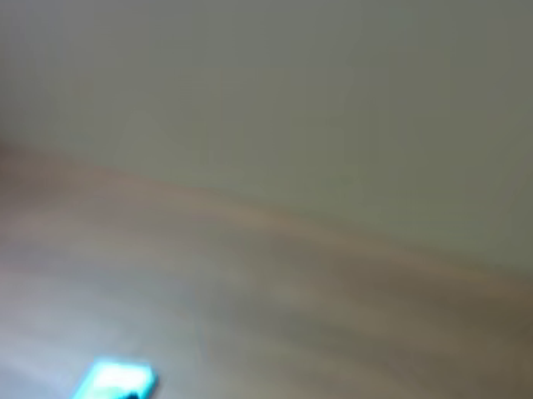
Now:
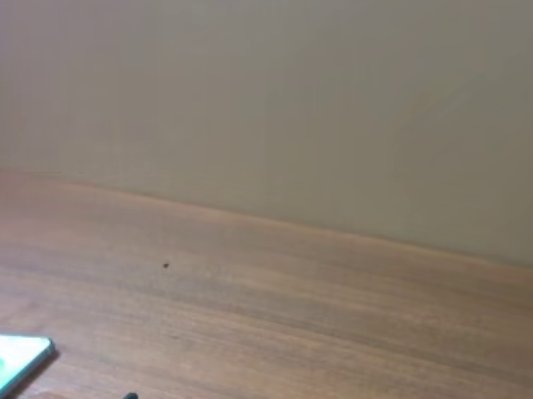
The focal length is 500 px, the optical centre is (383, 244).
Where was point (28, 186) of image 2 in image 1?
[96, 181]
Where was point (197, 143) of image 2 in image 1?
[241, 155]
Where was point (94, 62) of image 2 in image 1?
[145, 78]
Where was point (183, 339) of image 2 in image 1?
[247, 367]
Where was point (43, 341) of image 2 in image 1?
[147, 369]
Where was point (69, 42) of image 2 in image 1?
[122, 59]
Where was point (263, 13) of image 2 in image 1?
[299, 54]
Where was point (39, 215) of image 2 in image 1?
[113, 220]
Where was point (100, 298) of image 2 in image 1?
[179, 322]
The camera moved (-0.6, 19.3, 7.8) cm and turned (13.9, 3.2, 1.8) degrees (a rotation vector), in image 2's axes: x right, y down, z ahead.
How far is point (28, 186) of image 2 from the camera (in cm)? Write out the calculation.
In image 1: (96, 181)
Lens distortion: small
Without the rotation = (96, 181) rotated by (-13.9, -3.2, -1.8) degrees = (57, 313)
Shift in y = 313 - 186 = 127 px
Pixels from centre = 313 - 244 = 69 px
Depth = (focal length * move down - pixels from centre * move ahead) / shift = (500 * 19.3 - 69 * 7.8) / 127 = (9650 - 538.2) / 127 = 9111.8 / 127 = 71.7 cm
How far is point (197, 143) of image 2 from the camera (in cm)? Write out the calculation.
In image 1: (241, 155)
Lens distortion: small
Without the rotation = (241, 155) rotated by (-13.9, -3.2, -1.8) degrees = (211, 282)
Shift in y = 282 - 143 = 139 px
Pixels from centre = 282 - 244 = 38 px
Depth = (focal length * move down - pixels from centre * move ahead) / shift = (500 * 19.3 - 38 * 7.8) / 139 = (9650 - 296.4) / 139 = 9353.6 / 139 = 67.3 cm
